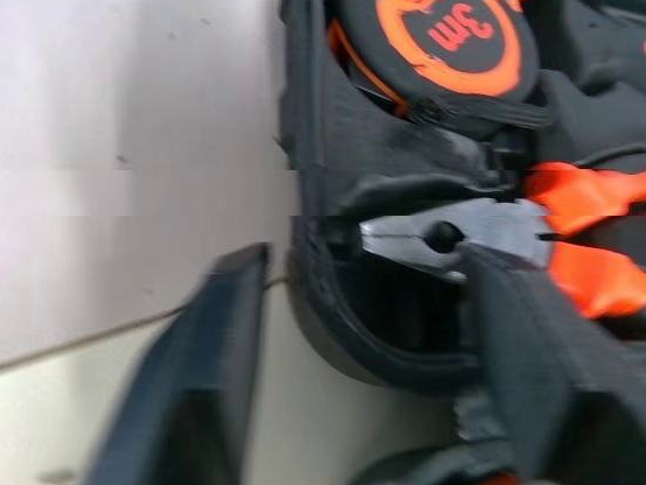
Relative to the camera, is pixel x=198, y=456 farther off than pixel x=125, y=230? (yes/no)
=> No
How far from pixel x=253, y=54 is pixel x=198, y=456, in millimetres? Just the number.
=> 114
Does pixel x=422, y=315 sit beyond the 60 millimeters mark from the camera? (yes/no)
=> Yes
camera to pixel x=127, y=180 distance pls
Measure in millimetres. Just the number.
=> 116
